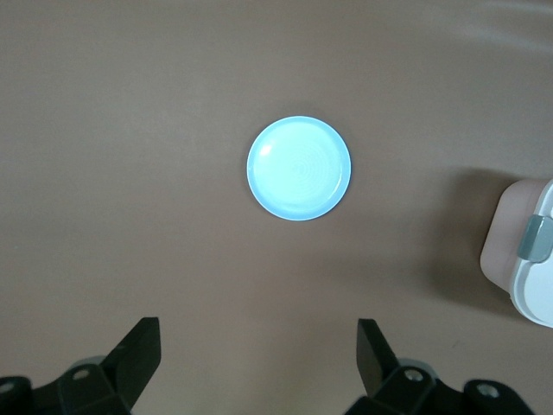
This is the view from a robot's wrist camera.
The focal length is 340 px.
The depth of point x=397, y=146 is 0.61 m.
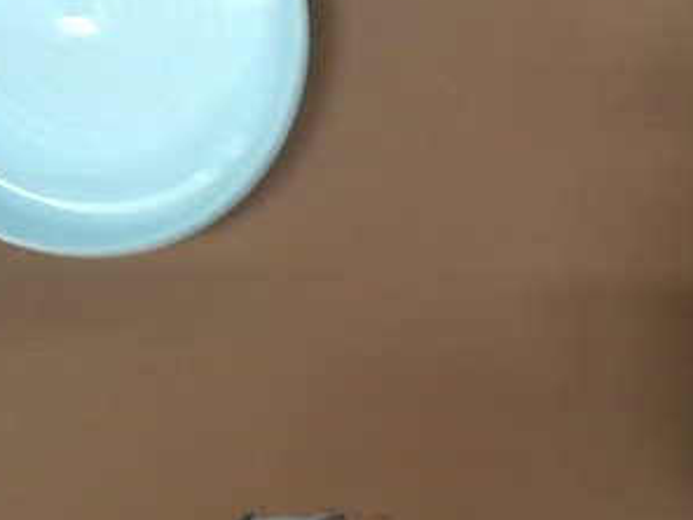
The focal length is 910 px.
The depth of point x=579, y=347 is 0.39 m.
